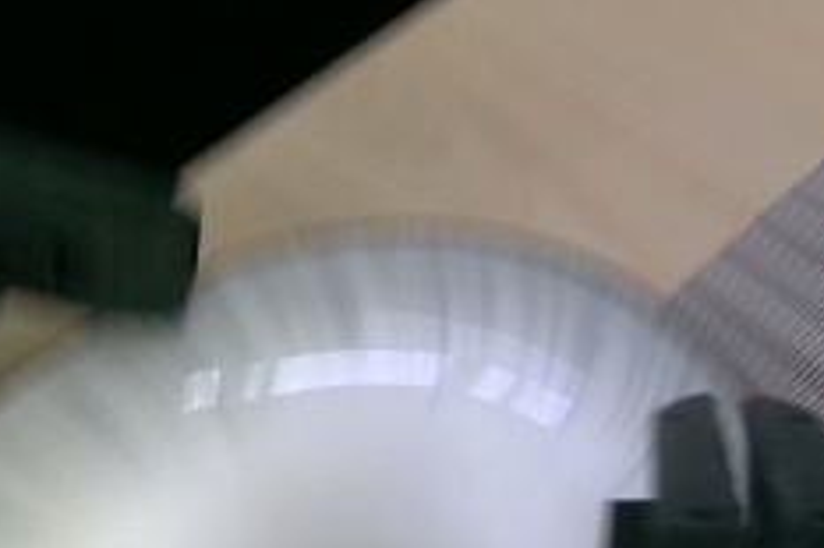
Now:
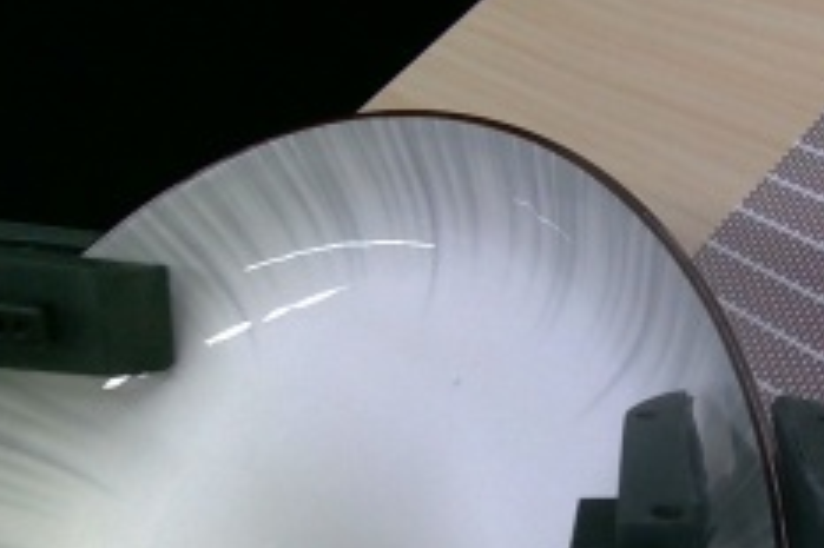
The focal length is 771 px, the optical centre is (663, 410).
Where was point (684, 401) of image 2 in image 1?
moved
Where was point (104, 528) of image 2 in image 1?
[133, 414]
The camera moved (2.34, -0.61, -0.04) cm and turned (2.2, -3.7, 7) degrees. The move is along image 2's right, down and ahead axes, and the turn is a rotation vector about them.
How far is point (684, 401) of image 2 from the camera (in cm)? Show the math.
In image 1: it moved, so can't triangulate
Depth by eye ≈ 10.2 cm
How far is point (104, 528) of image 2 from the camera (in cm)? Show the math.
In image 1: (133, 414)
Lens distortion: small
Corrected for the turn = (133, 414) rotated by (-2.2, 3.7, -7) degrees = (208, 502)
Parallax in x = 208 - 104 = 104 px
Pixels from centre = 208 - 663 = -455 px
Depth = (focal length * move right - pixels from centre * move ahead) / parallax = (771 * 2.34 - (-455) * (-0.04)) / 104 = (1804.14 - 18.2) / 104 = 1785.94 / 104 = 17.2 cm
